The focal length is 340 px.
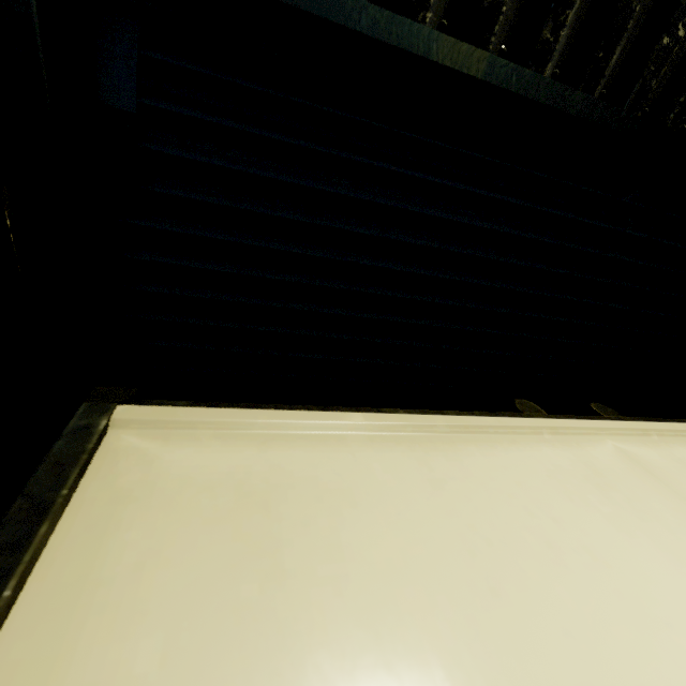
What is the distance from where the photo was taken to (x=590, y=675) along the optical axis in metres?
0.45

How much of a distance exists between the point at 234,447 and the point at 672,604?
807mm

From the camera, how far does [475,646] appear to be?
0.45 meters

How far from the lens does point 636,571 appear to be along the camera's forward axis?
617mm

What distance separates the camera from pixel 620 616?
534 millimetres

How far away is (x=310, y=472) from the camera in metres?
0.66

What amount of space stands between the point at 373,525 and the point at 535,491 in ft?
1.33

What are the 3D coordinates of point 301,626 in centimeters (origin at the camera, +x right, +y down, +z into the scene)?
(-5, 36, 43)

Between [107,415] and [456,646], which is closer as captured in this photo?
[456,646]

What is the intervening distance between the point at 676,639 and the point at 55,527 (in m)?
0.93

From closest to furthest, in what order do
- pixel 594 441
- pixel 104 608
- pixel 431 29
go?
1. pixel 104 608
2. pixel 431 29
3. pixel 594 441

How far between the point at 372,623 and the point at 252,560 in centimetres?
18

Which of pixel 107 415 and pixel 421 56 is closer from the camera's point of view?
pixel 107 415

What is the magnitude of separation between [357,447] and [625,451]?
0.82 meters

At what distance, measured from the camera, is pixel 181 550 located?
0.48 m

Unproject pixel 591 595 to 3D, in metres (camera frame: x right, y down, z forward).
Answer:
(0.40, 0.41, 0.56)

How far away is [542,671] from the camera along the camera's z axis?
445mm

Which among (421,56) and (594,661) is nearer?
(594,661)

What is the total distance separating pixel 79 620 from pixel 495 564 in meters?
0.58

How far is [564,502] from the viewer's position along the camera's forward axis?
2.43 ft

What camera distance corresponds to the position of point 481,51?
0.74 metres

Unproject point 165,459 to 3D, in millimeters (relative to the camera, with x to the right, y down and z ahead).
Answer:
(-319, 209, 617)

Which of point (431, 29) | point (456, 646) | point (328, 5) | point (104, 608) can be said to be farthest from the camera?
point (431, 29)
